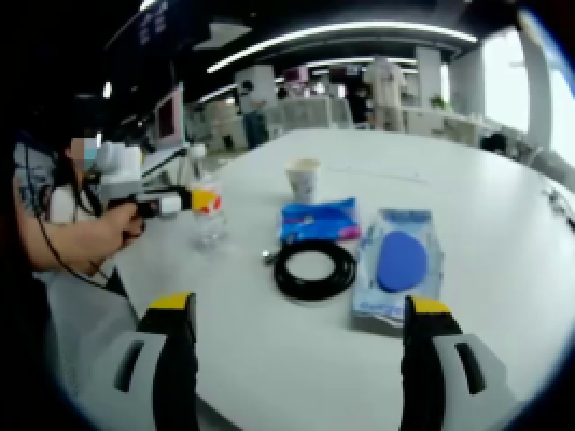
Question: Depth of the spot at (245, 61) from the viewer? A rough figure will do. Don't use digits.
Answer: Four hundred twenty-seven centimetres

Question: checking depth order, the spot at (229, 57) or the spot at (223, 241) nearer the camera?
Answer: The spot at (223, 241)

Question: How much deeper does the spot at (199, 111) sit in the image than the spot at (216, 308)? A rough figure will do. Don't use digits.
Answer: Four hundred fifty centimetres

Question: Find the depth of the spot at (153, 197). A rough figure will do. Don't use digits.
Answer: Twenty centimetres

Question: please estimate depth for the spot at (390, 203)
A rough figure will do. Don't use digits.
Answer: Thirty-six centimetres

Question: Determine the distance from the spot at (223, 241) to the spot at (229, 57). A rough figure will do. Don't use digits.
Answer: Five hundred fifty-two centimetres

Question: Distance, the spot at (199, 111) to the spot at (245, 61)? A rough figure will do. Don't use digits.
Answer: Two hundred twelve centimetres

